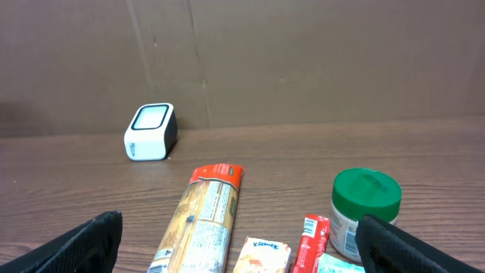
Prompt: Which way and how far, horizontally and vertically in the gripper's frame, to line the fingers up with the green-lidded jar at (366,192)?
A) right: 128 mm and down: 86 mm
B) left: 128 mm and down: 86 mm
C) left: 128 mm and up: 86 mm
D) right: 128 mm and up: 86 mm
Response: A) right: 128 mm and down: 86 mm

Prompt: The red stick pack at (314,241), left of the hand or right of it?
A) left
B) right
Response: B) right

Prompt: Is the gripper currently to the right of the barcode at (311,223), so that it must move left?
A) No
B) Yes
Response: A) No

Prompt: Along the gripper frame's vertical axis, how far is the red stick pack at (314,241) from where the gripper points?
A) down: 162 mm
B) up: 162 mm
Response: A) down: 162 mm

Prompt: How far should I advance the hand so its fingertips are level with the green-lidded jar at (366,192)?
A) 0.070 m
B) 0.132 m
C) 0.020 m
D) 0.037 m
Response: B) 0.132 m

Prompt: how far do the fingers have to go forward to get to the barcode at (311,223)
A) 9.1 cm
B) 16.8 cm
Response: B) 16.8 cm

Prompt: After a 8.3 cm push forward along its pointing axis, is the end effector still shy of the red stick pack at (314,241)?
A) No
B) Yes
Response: B) Yes

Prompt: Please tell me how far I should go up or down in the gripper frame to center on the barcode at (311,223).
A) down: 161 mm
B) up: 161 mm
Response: A) down: 161 mm

